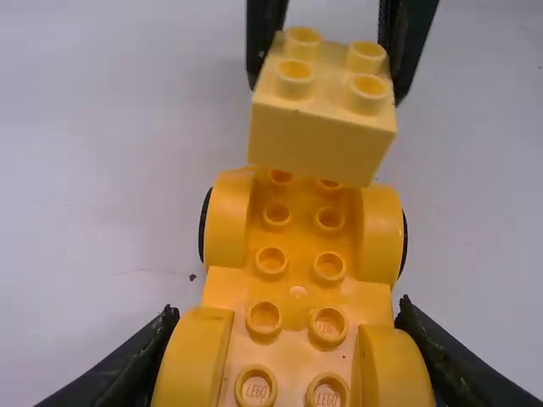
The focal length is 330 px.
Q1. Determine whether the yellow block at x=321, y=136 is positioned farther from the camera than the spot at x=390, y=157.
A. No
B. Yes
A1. A. No

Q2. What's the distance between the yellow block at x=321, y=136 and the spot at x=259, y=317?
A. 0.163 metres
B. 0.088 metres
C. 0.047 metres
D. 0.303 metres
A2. C. 0.047 metres

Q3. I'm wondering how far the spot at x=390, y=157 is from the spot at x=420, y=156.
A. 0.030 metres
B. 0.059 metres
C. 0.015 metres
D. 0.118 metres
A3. C. 0.015 metres

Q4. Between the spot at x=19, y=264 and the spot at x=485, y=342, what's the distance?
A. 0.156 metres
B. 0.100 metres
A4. A. 0.156 metres

